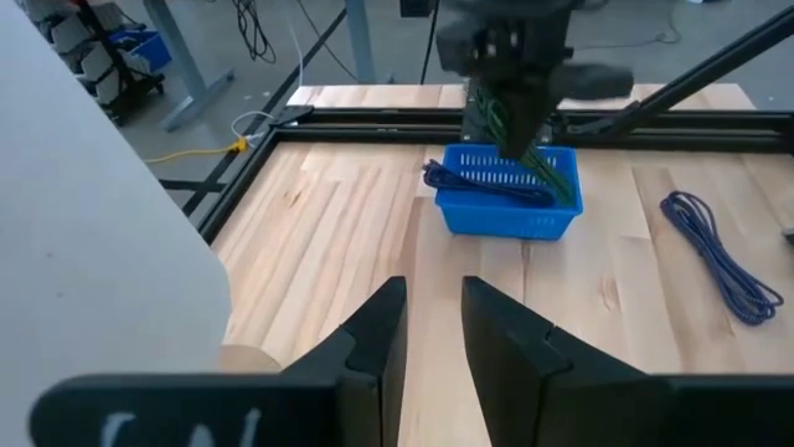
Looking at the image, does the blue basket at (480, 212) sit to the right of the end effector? Yes.
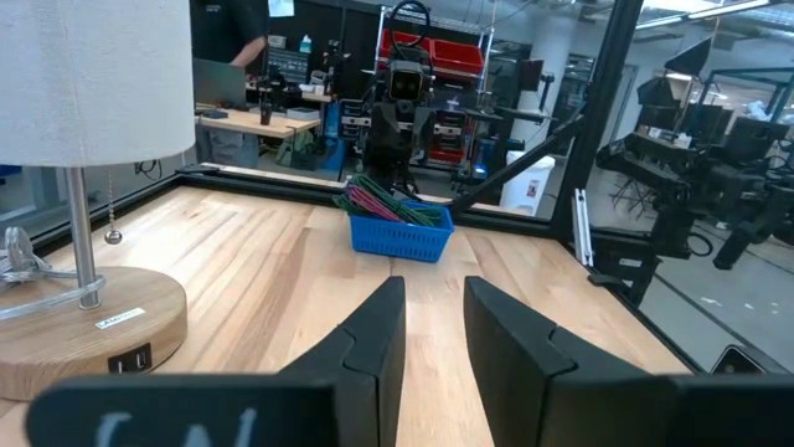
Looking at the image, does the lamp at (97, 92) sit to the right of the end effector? No.
